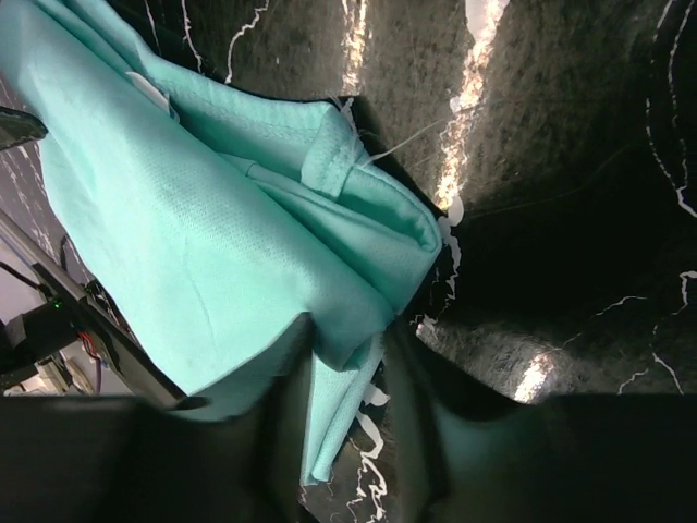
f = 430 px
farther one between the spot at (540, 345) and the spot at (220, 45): spot at (220, 45)
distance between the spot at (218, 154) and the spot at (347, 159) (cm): 6.0
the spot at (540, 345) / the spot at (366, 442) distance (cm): 12.6
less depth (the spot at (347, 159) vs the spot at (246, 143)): spot at (347, 159)
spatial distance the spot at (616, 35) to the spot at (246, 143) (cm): 11.5
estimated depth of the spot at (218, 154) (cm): 15.9
